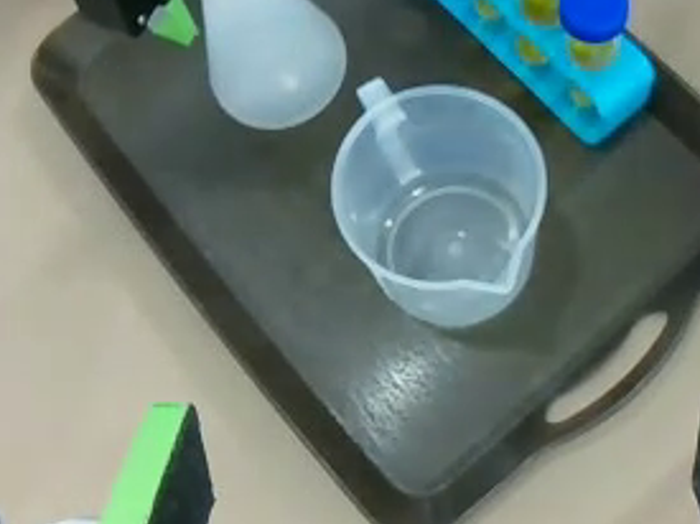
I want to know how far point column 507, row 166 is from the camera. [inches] 17.4
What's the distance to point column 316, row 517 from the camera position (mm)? 492
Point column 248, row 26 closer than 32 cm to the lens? nope
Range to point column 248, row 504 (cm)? 50.0
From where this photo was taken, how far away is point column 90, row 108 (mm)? 578
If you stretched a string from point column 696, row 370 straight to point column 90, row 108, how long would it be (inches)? 15.8
